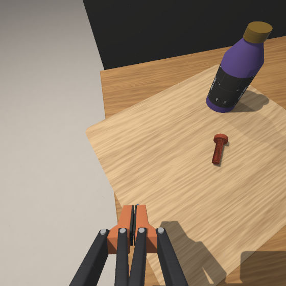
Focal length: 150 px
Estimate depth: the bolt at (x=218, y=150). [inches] 10.2 in.
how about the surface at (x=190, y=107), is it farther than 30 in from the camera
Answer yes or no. No.
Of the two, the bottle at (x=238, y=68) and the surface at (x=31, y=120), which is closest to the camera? The bottle at (x=238, y=68).
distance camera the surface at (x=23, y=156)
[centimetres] 101.3 cm.
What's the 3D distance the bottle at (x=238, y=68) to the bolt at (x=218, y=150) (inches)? 5.1 in.
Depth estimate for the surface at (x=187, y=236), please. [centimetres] 21.7 cm.
